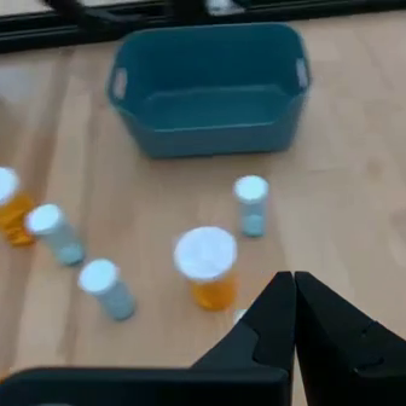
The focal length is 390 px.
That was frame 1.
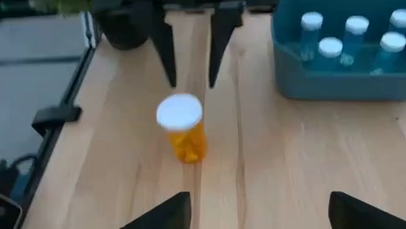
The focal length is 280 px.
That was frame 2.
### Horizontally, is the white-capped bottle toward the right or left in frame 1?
Left.

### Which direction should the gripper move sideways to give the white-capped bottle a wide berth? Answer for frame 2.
Left.

